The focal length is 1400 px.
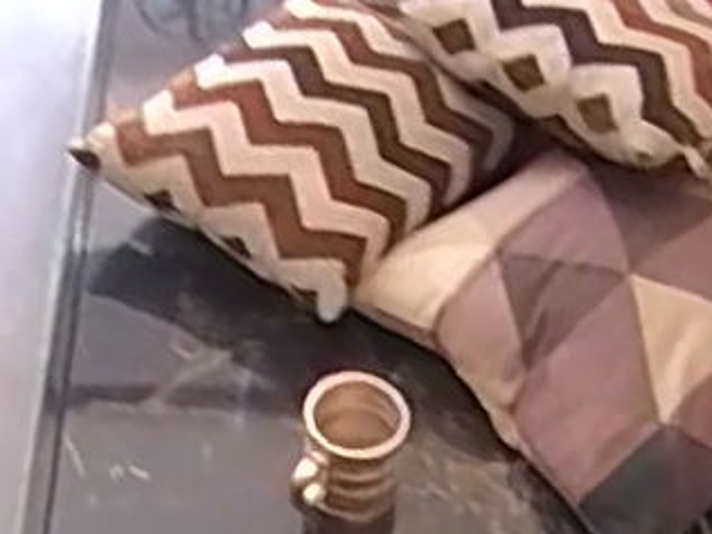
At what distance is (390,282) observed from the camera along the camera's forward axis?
1147 millimetres

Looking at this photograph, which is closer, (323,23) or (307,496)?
(307,496)

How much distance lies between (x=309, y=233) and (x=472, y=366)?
17.1cm

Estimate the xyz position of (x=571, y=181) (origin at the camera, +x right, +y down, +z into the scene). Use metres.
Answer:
(0.183, -0.073, 1.208)

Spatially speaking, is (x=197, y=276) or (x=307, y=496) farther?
(x=197, y=276)

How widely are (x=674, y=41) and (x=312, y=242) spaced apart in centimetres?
34.7

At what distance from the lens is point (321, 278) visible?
113.1 cm

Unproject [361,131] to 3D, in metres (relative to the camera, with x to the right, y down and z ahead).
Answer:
(0.004, -0.116, 1.207)

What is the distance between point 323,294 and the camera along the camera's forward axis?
113.2cm

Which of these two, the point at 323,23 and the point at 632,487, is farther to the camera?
the point at 323,23

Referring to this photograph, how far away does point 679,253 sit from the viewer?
113.1cm

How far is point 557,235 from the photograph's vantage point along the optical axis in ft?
3.798

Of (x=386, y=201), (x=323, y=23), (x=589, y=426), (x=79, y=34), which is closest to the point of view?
(x=589, y=426)

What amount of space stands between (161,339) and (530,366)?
0.357 m

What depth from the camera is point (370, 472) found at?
1.041m

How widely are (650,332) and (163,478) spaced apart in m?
0.395

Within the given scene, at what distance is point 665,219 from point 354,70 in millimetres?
306

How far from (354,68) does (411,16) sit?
0.075m

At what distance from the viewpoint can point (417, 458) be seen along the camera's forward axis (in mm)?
1127

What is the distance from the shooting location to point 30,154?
7.928ft

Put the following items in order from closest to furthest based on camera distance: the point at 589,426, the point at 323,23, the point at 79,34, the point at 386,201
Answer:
1. the point at 589,426
2. the point at 386,201
3. the point at 323,23
4. the point at 79,34

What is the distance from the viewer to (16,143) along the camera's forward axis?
2.433m

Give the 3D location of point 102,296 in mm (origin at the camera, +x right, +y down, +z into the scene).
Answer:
(-235, 27, 1291)
